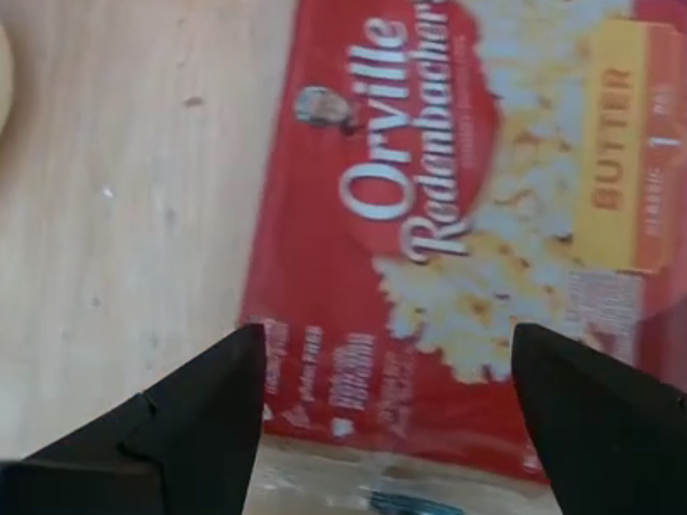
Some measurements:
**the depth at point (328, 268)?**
13.0 centimeters.

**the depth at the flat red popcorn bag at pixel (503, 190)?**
13.1 centimeters.

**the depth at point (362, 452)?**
12.4 centimeters.

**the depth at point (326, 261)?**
13.1 centimeters.

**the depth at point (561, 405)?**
8.9 centimeters.

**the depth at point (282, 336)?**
12.7 centimeters.

